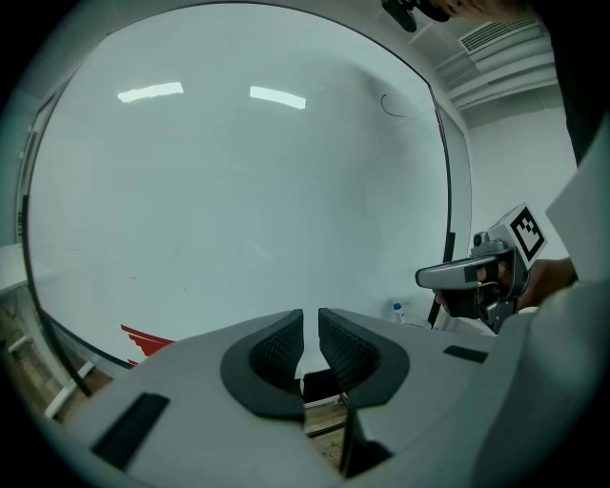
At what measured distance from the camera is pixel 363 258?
225 millimetres

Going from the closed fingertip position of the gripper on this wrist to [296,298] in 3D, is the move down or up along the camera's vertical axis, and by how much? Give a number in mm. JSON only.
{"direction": "down", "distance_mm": 28}

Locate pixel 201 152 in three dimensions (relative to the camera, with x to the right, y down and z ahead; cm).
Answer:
(-13.2, -11.1, 13.8)

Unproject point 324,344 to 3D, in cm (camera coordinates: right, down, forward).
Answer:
(1.2, 7.5, 9.1)

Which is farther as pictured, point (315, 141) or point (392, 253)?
point (392, 253)

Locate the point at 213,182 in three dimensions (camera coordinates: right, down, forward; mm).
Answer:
(-113, -72, 149)

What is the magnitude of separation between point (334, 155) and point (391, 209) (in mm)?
137

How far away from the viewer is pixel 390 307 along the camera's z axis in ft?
0.861

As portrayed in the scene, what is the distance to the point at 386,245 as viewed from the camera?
0.784ft

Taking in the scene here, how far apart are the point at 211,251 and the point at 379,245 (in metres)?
0.255

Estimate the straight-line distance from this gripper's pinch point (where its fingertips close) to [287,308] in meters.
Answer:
0.102

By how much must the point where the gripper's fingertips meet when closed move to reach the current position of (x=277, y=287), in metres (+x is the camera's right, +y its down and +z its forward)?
(-0.048, 0.008, 0.077)

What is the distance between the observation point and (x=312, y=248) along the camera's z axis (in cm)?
19.6

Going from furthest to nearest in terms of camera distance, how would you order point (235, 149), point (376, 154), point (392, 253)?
point (392, 253) → point (376, 154) → point (235, 149)

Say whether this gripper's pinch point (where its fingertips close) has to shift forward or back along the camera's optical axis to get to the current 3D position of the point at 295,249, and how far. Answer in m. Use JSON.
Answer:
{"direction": "forward", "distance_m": 0.079}

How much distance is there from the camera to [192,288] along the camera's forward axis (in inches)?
6.00

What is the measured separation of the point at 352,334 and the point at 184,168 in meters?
0.233

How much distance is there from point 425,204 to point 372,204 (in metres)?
0.173

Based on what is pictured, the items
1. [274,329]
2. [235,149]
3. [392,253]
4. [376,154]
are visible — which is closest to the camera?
[274,329]

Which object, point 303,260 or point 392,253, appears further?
point 392,253

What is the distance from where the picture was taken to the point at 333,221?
201 millimetres

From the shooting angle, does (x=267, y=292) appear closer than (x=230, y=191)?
No

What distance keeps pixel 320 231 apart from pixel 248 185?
0.111m

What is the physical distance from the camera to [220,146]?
14.4 centimetres

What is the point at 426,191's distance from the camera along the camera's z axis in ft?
0.877

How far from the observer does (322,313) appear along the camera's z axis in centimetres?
9.7

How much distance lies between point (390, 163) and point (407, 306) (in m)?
0.316
